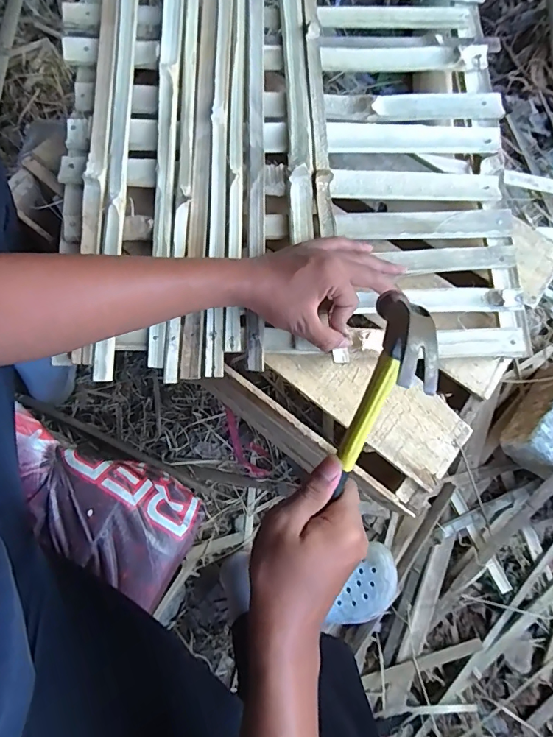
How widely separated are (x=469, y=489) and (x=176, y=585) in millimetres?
529

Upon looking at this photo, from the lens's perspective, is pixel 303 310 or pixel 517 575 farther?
pixel 517 575

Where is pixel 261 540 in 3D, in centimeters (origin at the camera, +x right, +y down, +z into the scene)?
(-1.2, 12.4, 32.9)

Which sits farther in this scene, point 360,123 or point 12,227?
point 360,123

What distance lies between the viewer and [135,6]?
475 mm

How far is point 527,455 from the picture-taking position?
0.753 meters

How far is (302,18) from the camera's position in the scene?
1.639 feet

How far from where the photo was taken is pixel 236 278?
0.403 metres

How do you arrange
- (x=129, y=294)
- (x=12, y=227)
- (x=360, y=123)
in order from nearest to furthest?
(x=129, y=294)
(x=12, y=227)
(x=360, y=123)

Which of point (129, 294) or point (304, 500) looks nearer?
point (304, 500)

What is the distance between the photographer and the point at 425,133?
510 mm

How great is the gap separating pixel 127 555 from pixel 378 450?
0.322m

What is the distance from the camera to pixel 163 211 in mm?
467

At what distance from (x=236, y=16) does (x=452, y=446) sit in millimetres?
546

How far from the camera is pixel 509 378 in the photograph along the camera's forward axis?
2.724 ft

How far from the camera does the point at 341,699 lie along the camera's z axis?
53.5 cm

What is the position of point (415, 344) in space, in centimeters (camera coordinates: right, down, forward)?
(8.4, -1.5, 27.5)

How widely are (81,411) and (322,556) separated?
58.8cm

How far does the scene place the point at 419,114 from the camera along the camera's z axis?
516mm

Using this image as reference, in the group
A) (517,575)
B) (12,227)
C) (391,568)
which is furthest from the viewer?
(517,575)

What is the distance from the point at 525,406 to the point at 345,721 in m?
0.564

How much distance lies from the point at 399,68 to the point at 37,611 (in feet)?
2.321

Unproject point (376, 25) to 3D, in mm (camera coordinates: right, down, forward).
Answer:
(125, -430, 537)
